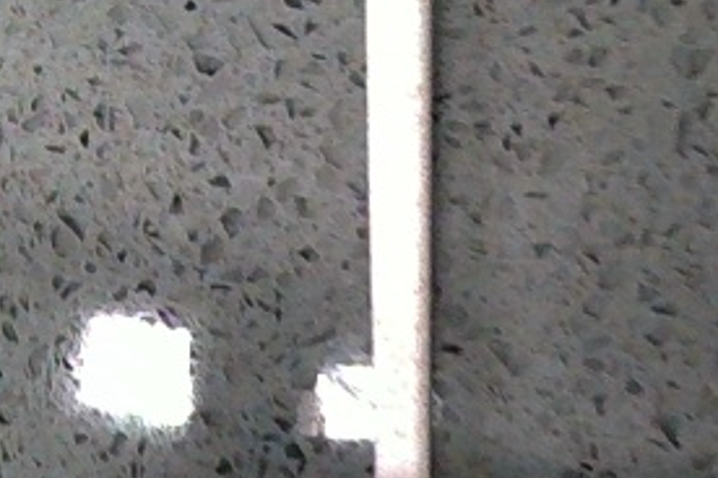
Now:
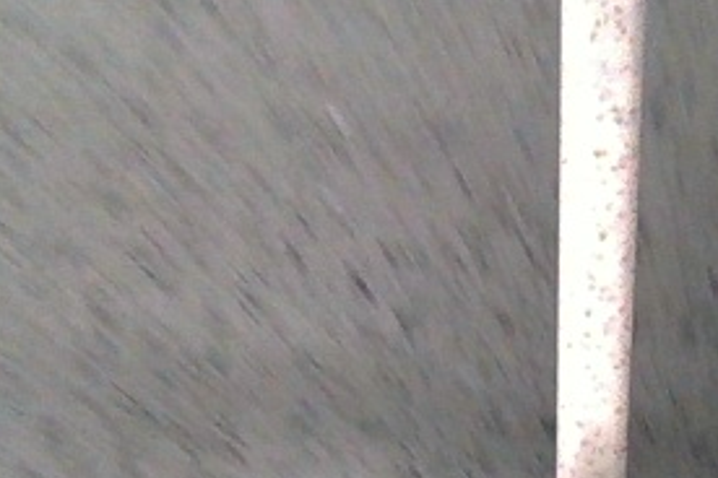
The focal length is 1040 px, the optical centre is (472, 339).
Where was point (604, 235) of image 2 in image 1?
moved
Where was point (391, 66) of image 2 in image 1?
out of view
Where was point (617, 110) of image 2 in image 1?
moved
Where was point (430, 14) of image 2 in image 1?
out of view
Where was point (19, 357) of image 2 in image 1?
out of view
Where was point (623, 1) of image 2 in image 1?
moved
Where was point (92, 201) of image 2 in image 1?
out of view
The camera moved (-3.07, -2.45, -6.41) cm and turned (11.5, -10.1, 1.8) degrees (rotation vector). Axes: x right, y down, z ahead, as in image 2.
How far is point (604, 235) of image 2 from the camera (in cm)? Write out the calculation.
Match in image 1: it moved, so can't triangulate
Depth ≈ 8.4 cm
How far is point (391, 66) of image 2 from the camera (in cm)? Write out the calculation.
Match in image 1: out of view, so can't triangulate
Depth ≈ 19.6 cm
